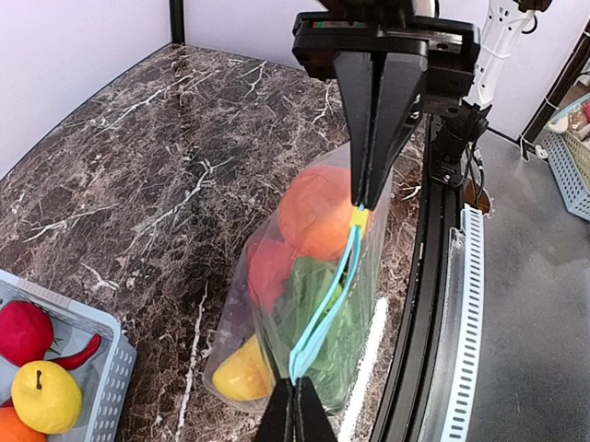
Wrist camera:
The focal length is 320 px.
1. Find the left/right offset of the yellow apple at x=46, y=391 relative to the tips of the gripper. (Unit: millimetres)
229 millimetres left
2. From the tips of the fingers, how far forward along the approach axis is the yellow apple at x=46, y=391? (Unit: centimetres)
About 6 centimetres
